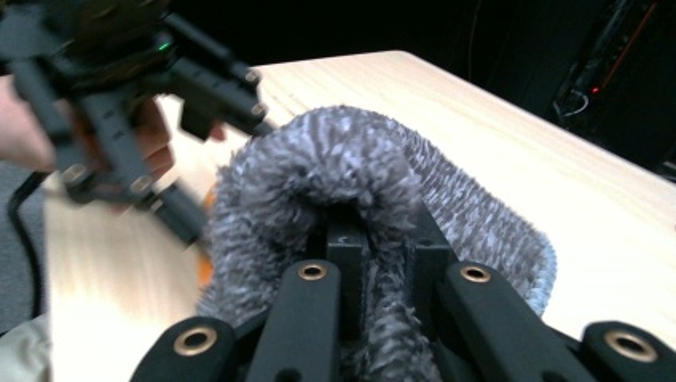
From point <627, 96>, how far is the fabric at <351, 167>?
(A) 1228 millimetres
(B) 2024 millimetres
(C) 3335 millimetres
B
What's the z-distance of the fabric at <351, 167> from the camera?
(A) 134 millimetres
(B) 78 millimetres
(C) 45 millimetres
B
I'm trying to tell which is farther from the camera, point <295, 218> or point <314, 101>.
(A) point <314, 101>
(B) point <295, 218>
A
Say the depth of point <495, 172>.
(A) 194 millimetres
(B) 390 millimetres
B
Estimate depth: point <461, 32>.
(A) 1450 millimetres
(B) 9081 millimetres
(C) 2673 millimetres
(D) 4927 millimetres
A
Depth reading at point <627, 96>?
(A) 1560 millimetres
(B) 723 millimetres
A
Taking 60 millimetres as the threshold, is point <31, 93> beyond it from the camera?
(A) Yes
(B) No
A
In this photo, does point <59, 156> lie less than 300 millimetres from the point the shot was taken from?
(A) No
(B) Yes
B
